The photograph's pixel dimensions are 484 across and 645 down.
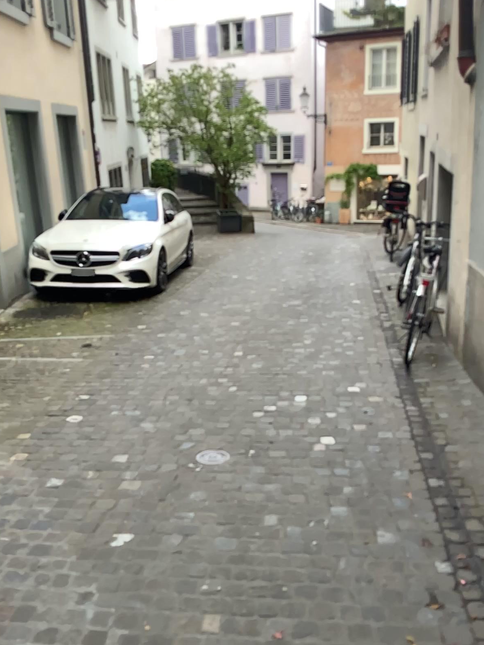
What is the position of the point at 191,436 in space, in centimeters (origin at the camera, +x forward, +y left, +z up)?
(389, 31, -69)

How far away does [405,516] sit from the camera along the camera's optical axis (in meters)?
2.92

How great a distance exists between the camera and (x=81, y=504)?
311 centimetres

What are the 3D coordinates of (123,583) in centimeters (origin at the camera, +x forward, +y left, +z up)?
(250, 46, -101)

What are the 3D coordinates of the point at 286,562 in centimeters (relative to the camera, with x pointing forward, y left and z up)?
(261, -18, -97)

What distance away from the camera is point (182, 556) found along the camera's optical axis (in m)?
2.66

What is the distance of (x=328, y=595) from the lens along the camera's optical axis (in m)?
2.39

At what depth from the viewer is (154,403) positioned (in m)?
4.50

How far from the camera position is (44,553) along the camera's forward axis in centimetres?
271

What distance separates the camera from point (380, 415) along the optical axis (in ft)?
13.5

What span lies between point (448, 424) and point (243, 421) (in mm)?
1269

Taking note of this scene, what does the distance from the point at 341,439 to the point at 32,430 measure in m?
1.93

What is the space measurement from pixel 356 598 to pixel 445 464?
1.24 m

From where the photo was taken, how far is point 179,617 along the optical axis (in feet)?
7.55

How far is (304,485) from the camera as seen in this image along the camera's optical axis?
324cm

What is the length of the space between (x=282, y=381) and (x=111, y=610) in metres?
2.70
